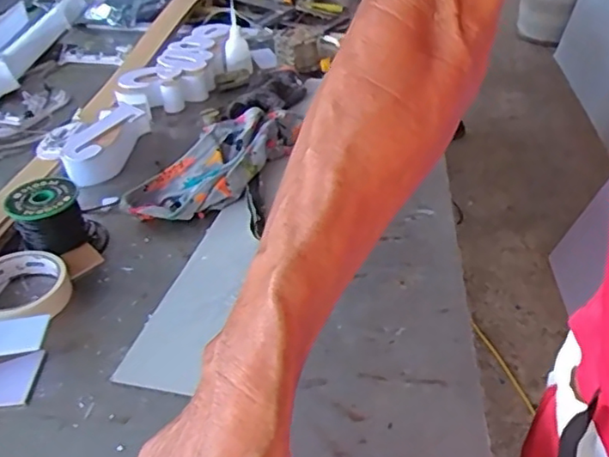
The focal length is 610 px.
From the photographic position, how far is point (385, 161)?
1.019 ft

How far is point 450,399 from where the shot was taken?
46.3 centimetres

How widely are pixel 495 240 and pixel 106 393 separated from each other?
152.0 centimetres

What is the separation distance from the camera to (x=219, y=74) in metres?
0.95

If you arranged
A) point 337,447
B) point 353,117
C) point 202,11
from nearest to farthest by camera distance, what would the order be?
1. point 353,117
2. point 337,447
3. point 202,11

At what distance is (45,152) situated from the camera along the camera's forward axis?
771mm

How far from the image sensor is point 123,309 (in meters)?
0.57

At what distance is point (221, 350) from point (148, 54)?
828 millimetres

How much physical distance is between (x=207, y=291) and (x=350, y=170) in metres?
0.30

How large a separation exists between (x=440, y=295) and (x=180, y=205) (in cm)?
29.5

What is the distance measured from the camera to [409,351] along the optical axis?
1.666ft

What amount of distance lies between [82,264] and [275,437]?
403 millimetres

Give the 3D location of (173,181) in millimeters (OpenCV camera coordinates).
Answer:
(-149, -54, 698)

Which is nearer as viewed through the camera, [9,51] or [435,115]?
[435,115]

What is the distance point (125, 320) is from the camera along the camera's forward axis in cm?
55.5

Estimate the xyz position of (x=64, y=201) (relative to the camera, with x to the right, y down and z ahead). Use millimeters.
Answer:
(-238, -27, 611)

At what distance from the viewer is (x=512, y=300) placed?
1.60 m

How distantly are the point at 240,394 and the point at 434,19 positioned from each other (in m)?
0.22

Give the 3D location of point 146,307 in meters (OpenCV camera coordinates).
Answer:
(-0.147, 0.073, 0.569)

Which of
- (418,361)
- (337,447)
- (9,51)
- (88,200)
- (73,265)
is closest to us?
(337,447)

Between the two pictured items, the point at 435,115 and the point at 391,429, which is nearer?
the point at 435,115

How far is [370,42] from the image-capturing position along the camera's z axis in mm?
314
